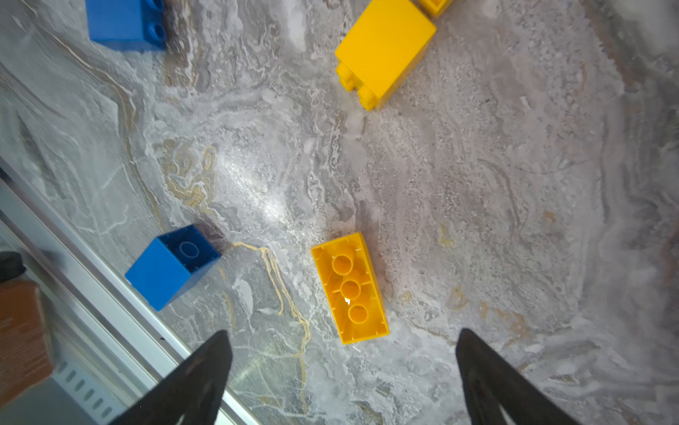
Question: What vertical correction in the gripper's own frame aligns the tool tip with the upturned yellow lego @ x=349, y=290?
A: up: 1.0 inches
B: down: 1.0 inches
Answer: B

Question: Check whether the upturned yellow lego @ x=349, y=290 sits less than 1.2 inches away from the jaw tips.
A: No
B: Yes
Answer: A

